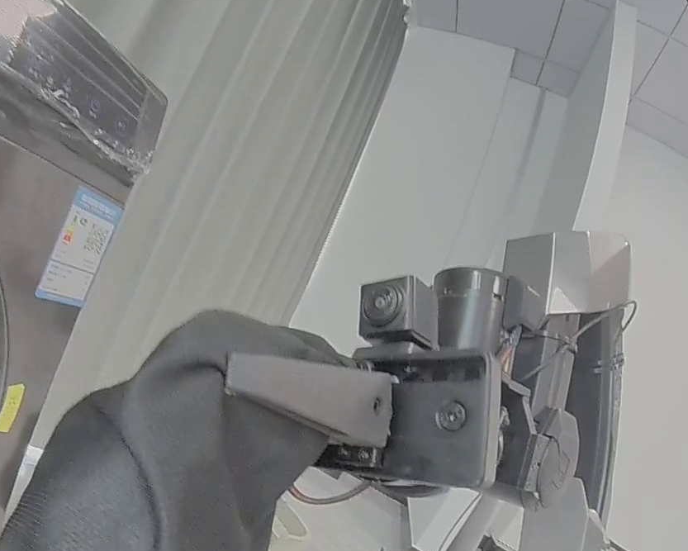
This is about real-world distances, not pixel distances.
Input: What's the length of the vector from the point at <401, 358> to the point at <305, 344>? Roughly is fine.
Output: ~5 cm
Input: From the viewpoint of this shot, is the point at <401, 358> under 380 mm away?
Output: yes
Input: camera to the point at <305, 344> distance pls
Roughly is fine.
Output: ~16 cm
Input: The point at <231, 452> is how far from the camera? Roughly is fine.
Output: ~12 cm
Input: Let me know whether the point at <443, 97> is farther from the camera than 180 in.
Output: no
